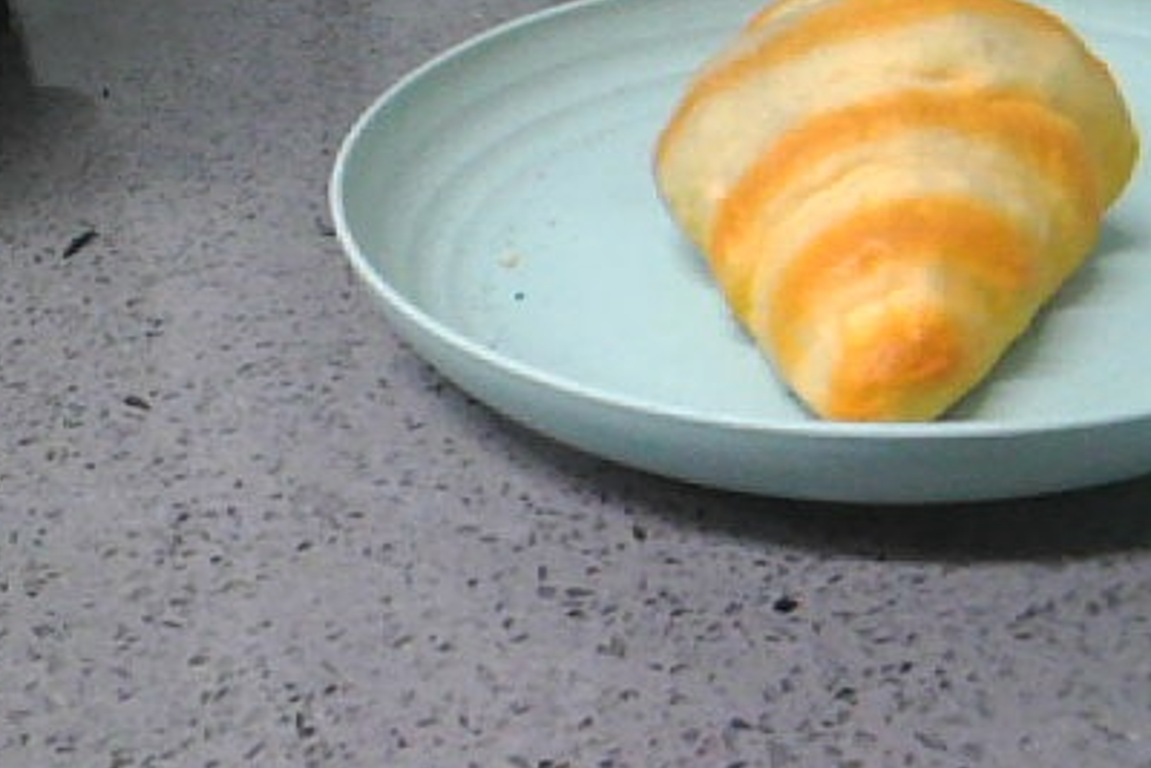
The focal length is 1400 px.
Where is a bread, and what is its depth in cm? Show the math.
Location: (904, 151)
Edge pixels: (742, 323), (1049, 16)
Span in pixels = sqrt((1049 - 742)**2 + (323 - 16)**2) = 434 px
Real span ~ 7.3 cm
Depth = focal length * real span / span in pixels = 1400 * 7.3 / 434 = 23.5 cm
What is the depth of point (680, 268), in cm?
27.7
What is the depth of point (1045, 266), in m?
0.235
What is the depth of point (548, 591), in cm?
20.9
